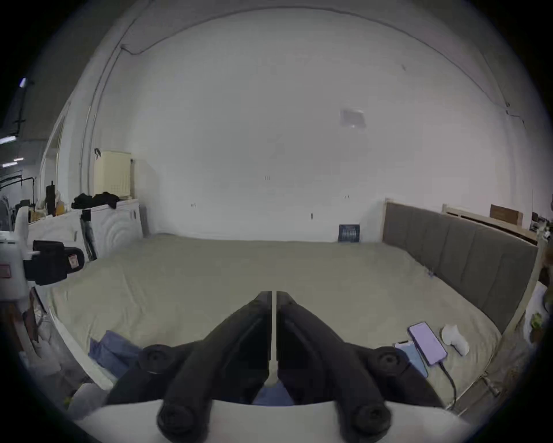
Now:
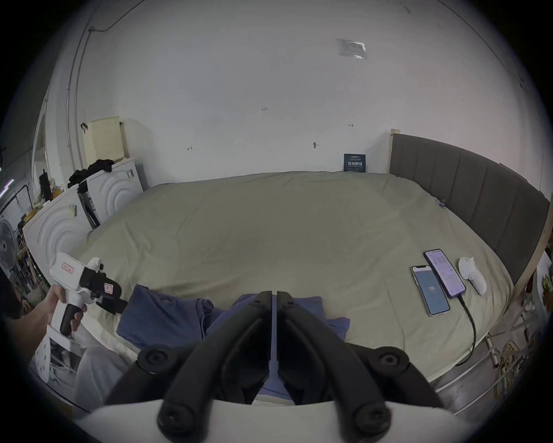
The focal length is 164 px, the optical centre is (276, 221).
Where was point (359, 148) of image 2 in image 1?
[353, 218]
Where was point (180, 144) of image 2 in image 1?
[185, 198]
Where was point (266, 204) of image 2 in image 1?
[262, 279]
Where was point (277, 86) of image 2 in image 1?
[281, 156]
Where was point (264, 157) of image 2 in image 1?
[263, 225]
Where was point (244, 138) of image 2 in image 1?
[245, 204]
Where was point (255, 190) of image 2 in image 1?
[253, 261]
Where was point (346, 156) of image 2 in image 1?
[341, 226]
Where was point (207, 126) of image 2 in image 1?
[212, 186]
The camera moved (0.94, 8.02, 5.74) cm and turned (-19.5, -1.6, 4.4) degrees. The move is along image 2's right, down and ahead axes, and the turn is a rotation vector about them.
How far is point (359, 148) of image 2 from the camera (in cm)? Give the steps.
In image 1: (353, 218)
Lens distortion: too large to triangulate
Depth ≈ 103.8 cm
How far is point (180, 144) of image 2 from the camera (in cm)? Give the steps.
In image 1: (185, 198)
Lens distortion: too large to triangulate
Depth ≈ 111.0 cm
